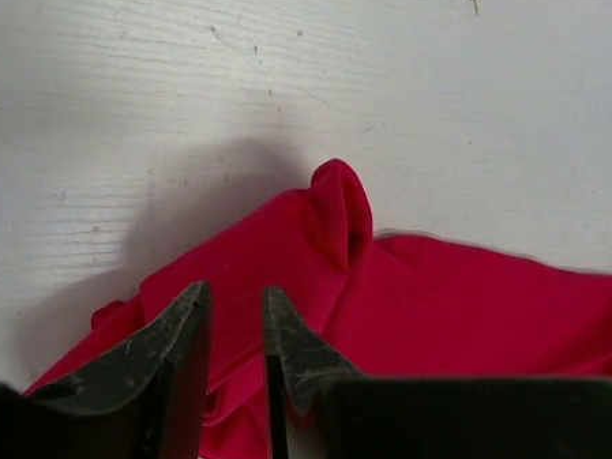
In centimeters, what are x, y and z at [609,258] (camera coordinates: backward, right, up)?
(-36.6, 19.7, -1.9)

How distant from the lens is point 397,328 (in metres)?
0.296

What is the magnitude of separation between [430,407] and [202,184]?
7.84 inches

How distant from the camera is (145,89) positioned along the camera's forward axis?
20.1 cm

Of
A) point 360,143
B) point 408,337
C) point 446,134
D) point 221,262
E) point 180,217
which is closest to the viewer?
point 221,262

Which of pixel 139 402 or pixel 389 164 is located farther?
pixel 389 164

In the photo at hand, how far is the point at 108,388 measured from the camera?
75 millimetres

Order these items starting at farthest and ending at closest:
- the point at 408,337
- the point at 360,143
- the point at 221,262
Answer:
the point at 408,337
the point at 360,143
the point at 221,262

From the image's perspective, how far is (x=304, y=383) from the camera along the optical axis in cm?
7.7

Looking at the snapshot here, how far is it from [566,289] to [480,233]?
0.088 meters

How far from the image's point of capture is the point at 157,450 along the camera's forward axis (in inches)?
3.40

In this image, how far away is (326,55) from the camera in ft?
0.754

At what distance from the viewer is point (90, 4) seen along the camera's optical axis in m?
0.183

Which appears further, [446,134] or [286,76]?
[446,134]

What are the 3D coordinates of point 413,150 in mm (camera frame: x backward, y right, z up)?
(-268, 52, 38)

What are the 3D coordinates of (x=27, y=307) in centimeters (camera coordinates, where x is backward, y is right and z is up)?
(-20.8, -11.4, -3.2)

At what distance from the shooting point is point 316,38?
22.6 centimetres

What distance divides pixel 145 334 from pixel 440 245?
21.8 cm

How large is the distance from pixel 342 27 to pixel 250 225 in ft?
0.315

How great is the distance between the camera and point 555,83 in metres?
0.293

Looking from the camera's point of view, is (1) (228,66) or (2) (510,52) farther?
(2) (510,52)

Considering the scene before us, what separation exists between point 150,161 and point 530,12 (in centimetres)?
19.7

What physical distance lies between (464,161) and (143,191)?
0.164 metres
